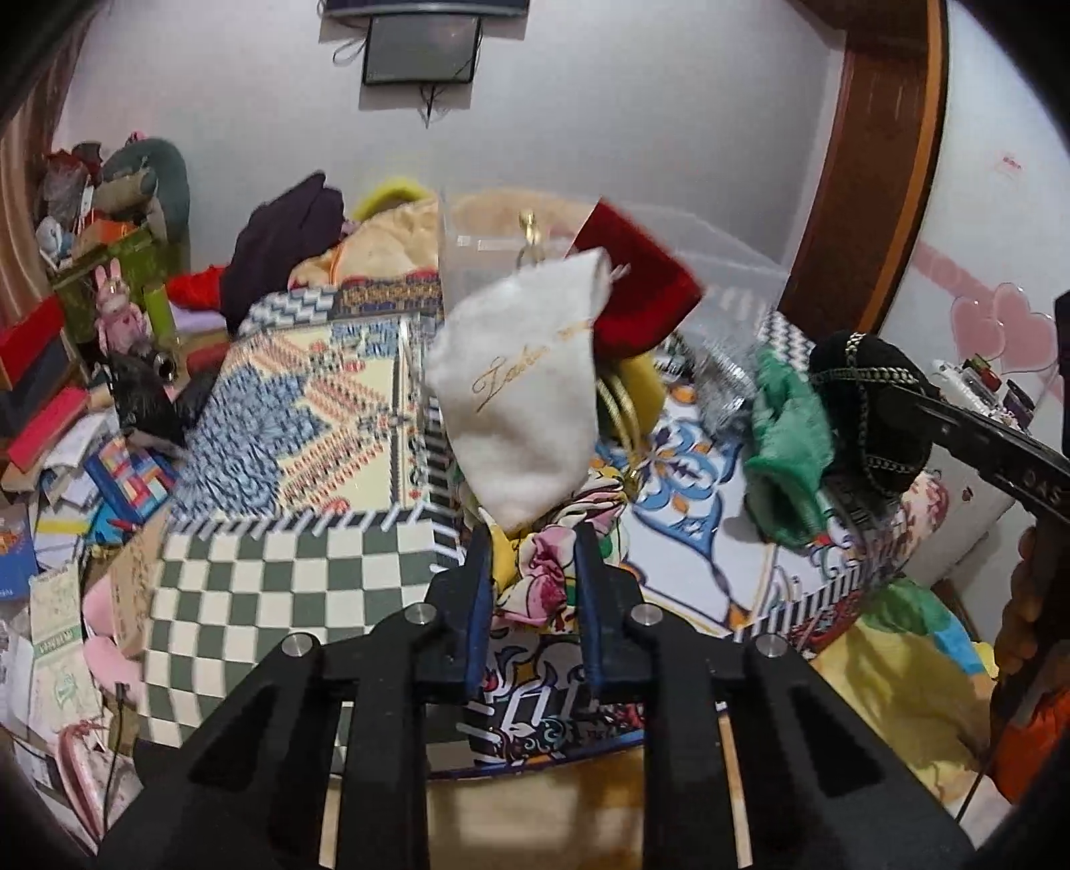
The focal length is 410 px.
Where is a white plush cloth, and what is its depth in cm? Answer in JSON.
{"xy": [510, 361], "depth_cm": 13.5}
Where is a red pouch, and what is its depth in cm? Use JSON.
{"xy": [655, 291], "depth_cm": 16.8}
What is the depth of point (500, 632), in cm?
12.9
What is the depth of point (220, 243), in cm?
116.0
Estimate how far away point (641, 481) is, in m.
0.188
